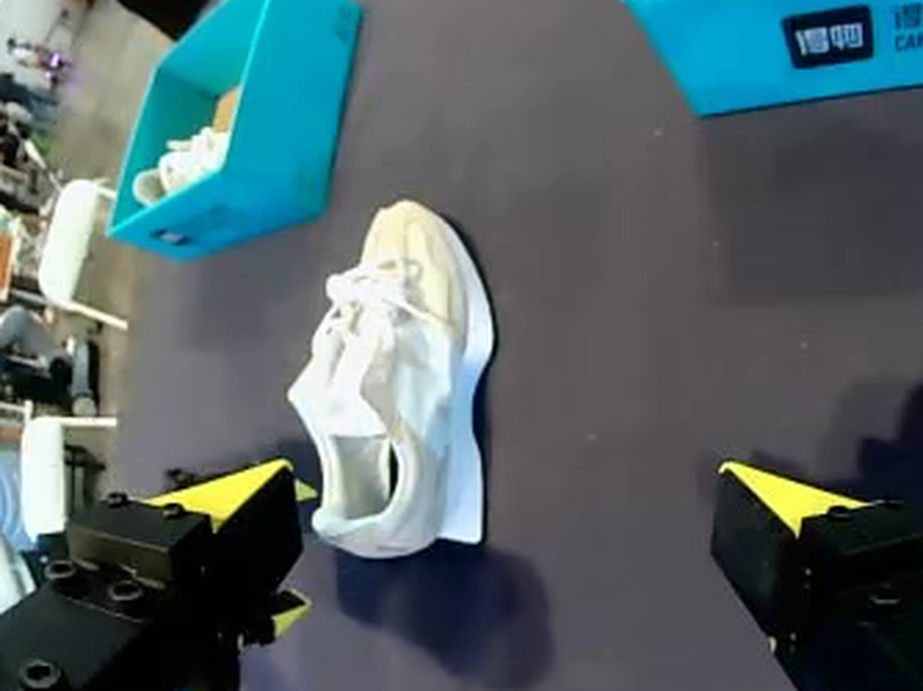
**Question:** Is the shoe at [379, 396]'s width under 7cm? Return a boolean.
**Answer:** false

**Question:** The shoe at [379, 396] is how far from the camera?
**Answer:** Depth: 37.0cm.

